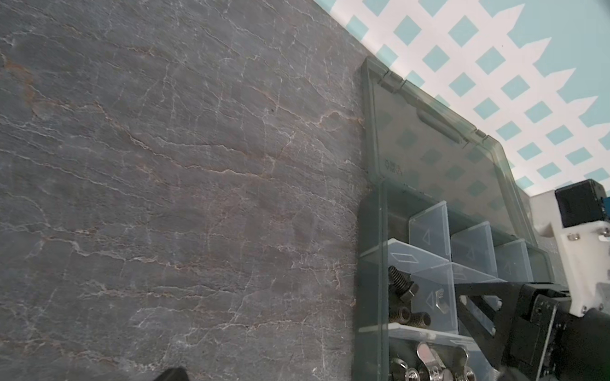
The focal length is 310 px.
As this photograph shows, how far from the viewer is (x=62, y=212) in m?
0.215

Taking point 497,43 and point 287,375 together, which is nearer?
point 287,375

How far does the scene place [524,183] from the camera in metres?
0.567

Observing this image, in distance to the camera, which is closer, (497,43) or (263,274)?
(263,274)

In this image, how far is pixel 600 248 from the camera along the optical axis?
20.5cm

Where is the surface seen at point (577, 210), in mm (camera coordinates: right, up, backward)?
(206, -14, -210)

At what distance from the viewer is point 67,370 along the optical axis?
0.185 meters

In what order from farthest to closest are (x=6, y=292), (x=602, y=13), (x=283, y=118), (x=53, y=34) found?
1. (x=602, y=13)
2. (x=283, y=118)
3. (x=53, y=34)
4. (x=6, y=292)

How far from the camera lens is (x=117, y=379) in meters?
0.192

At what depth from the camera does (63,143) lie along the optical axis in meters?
0.232

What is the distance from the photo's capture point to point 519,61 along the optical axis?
0.428 meters

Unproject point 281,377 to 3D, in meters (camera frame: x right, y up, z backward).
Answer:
(-0.016, -0.134, -0.230)

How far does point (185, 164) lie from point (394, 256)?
0.198 m

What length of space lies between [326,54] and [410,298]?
11.60 inches

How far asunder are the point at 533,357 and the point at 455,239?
184 millimetres

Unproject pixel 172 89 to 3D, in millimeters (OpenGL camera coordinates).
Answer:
(-111, 80, -286)

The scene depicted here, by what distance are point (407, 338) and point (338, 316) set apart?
0.248ft

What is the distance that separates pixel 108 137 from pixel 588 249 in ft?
1.205

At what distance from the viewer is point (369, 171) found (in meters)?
0.325

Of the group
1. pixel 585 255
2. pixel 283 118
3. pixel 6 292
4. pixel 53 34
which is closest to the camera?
pixel 6 292

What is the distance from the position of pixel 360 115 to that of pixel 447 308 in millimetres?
235

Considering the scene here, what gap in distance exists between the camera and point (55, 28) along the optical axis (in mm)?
263
